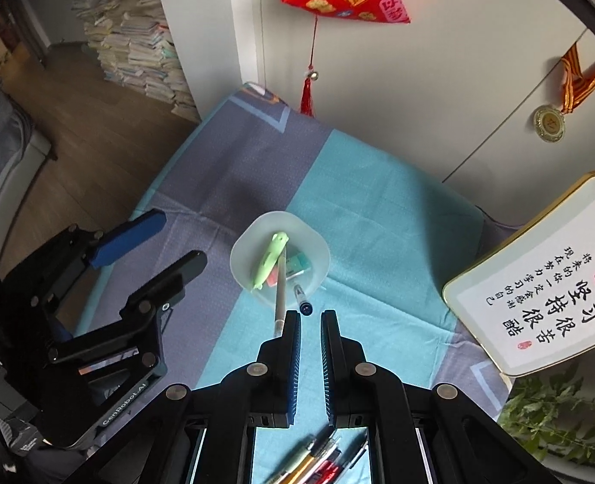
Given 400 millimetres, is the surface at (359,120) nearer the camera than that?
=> no
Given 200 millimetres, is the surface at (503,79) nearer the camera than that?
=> no
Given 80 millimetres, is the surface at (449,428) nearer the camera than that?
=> yes
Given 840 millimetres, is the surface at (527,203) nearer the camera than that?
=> yes
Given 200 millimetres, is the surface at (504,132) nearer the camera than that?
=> no
